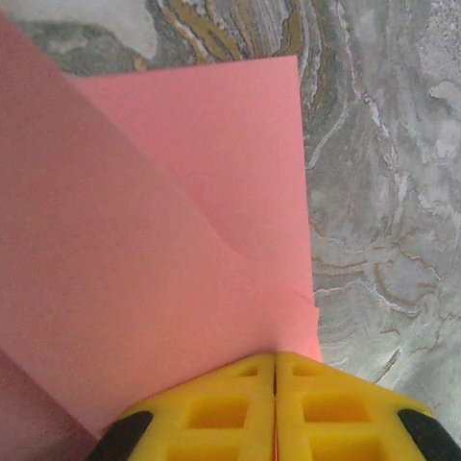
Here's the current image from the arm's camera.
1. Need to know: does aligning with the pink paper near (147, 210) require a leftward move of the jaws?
Yes
